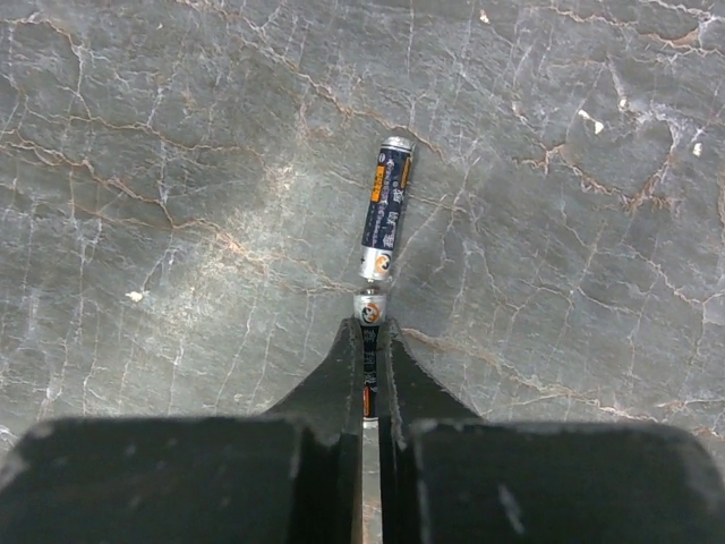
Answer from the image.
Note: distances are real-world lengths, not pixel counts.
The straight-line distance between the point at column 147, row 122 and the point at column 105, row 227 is 3.5 cm.
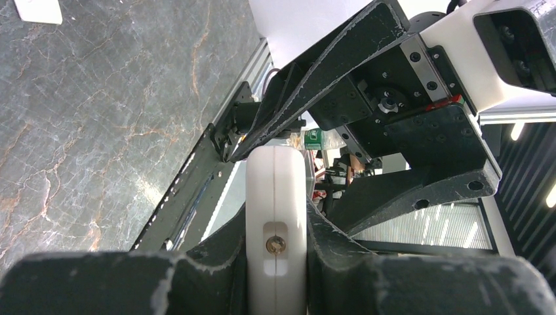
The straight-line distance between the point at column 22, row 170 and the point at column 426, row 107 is 31.5 cm.
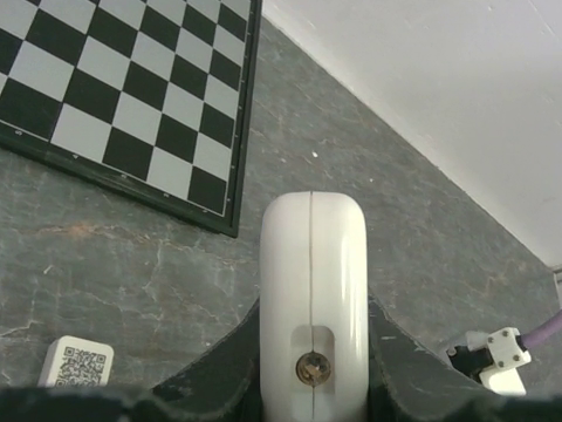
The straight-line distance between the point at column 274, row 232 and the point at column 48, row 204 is 33.1 cm.
